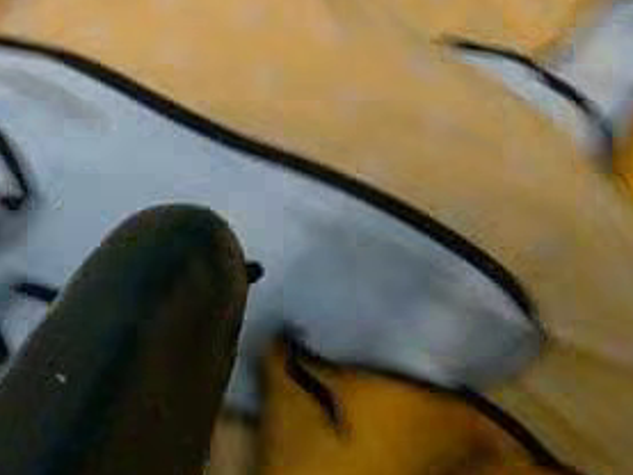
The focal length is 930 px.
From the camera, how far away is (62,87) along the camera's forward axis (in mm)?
347

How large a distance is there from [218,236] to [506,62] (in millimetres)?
320

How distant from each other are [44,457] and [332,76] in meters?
0.29

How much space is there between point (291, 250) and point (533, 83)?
0.14 m

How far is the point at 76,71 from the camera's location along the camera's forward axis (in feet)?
1.15

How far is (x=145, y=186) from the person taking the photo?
33.2 centimetres

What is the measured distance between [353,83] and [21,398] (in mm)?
283

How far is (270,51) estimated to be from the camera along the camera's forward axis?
1.141 feet

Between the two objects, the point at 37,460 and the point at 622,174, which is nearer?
the point at 37,460

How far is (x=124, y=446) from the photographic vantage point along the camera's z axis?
7.1 centimetres

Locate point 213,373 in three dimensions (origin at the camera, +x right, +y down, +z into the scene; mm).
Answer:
(-10, 14, 96)

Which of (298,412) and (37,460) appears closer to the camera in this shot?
(37,460)

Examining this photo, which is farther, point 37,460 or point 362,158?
point 362,158

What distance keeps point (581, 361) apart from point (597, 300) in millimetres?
24

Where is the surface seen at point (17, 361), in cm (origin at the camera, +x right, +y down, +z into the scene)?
(-2.3, 1.0, 7.7)

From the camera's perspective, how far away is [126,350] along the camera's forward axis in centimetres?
7.5

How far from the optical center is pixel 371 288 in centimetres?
33.2

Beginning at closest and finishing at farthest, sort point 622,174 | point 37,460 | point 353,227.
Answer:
point 37,460, point 353,227, point 622,174

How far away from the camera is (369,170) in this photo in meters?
0.33

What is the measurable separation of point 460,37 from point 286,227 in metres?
0.14

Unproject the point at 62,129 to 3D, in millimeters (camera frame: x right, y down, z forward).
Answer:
(-89, -39, 341)

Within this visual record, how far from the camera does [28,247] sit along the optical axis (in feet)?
1.09

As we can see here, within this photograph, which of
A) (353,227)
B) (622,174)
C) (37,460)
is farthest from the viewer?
(622,174)
